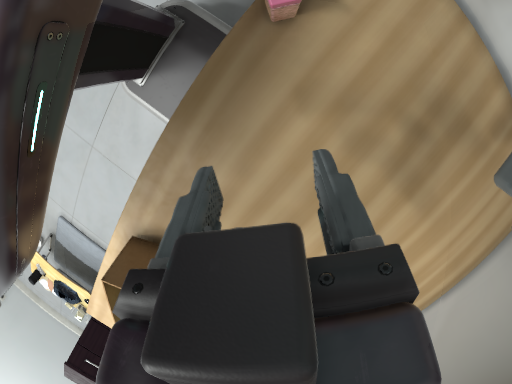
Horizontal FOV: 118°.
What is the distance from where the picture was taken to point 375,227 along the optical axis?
0.316 m

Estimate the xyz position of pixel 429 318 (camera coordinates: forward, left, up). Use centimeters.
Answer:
(38.2, -36.1, -26.3)

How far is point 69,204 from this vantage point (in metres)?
1.322

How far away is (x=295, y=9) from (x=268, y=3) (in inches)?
1.13

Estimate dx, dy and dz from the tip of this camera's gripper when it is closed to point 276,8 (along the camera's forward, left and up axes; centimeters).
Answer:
(0.5, -1.1, 13.8)

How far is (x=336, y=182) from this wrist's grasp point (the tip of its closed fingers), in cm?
5.5

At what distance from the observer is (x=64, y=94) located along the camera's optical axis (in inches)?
4.53

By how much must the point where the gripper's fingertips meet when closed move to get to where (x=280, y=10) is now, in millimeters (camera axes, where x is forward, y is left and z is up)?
(13, -15, 143)

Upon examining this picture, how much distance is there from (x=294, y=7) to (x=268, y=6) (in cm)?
2.3

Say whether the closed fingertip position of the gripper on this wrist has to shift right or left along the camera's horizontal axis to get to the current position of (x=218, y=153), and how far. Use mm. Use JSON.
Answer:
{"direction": "left", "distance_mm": 49}

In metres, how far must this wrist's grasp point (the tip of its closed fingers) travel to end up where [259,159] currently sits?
0.129

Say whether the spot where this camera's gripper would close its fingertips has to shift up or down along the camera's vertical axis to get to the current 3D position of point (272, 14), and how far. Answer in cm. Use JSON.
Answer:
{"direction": "up", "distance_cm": 14.7}

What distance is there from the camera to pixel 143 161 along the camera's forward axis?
1149mm

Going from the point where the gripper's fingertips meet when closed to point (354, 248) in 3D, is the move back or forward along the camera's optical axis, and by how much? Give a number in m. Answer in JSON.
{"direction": "back", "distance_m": 0.076}

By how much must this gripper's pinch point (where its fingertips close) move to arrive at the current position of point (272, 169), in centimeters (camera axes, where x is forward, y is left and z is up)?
(13.0, -1.3, 1.6)

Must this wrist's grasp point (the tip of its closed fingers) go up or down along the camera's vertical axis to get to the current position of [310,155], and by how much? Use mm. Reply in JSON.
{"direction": "up", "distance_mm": 32}

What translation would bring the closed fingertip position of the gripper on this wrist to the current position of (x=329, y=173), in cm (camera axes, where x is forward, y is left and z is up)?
(-3.6, -3.1, -0.1)

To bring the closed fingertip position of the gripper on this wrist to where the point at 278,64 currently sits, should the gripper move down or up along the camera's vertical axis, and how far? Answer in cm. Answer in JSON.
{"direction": "up", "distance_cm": 12.2}

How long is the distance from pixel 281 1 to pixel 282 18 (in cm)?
6.0

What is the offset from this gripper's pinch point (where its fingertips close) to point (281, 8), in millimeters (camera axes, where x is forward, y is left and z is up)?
(7, -15, 140)
